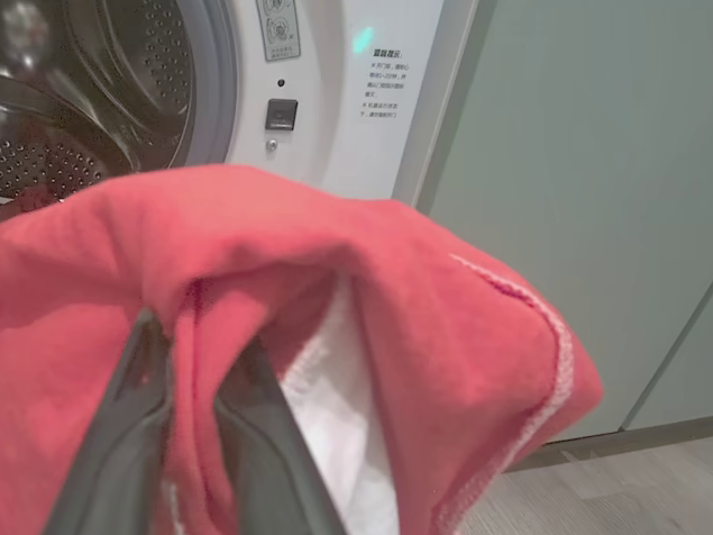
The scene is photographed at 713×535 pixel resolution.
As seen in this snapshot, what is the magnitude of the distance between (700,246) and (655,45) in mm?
272

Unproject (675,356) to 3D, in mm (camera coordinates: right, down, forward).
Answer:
(387, 111, 799)

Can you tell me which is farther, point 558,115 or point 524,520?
point 524,520

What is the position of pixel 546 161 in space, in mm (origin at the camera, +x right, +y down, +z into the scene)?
(155, -90, 515)

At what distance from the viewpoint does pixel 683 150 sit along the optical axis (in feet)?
1.912

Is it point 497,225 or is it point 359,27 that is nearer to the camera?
point 359,27

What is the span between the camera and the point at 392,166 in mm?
440

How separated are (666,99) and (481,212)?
0.184 m

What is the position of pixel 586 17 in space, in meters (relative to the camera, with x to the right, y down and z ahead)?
(0.167, -0.186, 0.453)

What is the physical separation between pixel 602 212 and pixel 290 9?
365 mm

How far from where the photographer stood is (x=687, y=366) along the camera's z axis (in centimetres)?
82.4

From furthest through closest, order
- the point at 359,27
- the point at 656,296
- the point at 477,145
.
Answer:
the point at 656,296, the point at 477,145, the point at 359,27

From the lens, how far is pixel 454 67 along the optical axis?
42.7 centimetres

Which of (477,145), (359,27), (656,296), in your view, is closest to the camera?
(359,27)

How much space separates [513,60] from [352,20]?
0.462 feet

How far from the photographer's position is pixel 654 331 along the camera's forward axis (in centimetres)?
74.2

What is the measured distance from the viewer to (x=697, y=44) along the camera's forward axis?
1.703 feet

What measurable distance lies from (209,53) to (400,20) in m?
0.129

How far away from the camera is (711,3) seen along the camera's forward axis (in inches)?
19.72

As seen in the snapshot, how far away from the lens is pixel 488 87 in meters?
0.447

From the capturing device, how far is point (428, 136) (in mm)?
451

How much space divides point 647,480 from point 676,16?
676 millimetres
